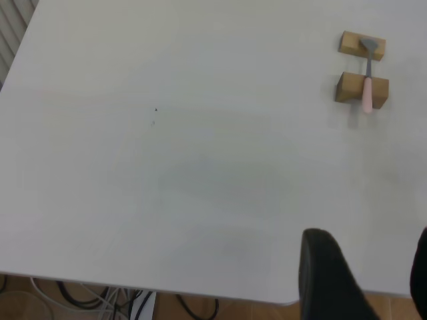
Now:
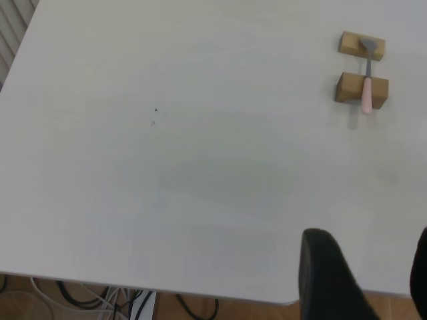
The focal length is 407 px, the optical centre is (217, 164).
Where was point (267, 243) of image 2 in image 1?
[267, 243]
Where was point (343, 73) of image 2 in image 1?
[344, 73]
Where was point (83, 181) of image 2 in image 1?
[82, 181]
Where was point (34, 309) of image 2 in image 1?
[34, 308]
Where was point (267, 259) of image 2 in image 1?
[267, 260]
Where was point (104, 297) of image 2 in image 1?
[104, 297]
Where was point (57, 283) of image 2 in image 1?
[57, 283]
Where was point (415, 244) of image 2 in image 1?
[415, 244]
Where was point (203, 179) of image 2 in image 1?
[202, 179]
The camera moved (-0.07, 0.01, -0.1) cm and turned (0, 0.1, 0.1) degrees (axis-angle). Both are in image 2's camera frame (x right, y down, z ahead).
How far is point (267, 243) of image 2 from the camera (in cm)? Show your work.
In image 1: (267, 243)
Lens distortion: small
Corrected for the turn = (267, 243) rotated by (0, -0.1, -0.1) degrees = (266, 243)
Parallax in x = 266 − 267 = -1 px, too small to triangulate
Depth ≈ 47.3 cm
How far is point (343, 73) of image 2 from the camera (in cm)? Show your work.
In image 1: (344, 73)
Lens distortion: small
Corrected for the turn = (344, 73) rotated by (0, -0.1, -0.1) degrees = (343, 73)
Parallax in x = 343 − 343 = 0 px, too small to triangulate
Depth ≈ 54.6 cm
